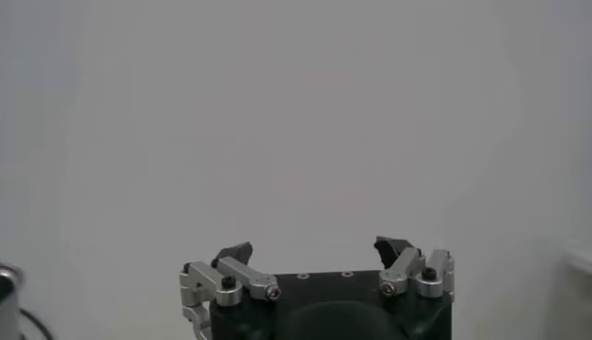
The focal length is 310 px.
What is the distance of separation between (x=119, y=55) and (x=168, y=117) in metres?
0.138

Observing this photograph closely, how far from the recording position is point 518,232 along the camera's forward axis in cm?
43.5

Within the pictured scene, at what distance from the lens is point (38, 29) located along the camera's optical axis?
52.4cm

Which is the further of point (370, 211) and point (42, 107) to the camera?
point (42, 107)

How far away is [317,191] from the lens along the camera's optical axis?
475 millimetres

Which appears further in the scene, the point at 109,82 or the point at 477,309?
the point at 109,82

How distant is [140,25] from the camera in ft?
1.656

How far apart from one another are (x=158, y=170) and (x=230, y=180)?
0.418 ft

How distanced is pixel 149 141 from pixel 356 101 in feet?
1.135

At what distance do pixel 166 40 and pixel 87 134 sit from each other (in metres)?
0.212

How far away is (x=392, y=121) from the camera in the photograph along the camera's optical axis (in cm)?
45.3

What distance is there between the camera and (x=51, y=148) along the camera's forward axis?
0.523m

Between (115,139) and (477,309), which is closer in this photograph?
(477,309)

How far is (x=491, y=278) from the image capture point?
1.457 ft

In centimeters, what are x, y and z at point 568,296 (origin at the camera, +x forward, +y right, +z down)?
(42.2, 37.7, 16.8)

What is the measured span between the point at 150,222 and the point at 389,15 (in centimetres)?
50.4

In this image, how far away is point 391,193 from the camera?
0.459 meters

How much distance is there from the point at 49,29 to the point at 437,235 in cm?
72.8

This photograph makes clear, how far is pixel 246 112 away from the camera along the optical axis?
1.589 ft

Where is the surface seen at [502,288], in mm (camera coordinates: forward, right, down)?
(443, 300, 166)

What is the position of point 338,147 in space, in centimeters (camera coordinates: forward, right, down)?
(46.7, 6.0, -4.3)
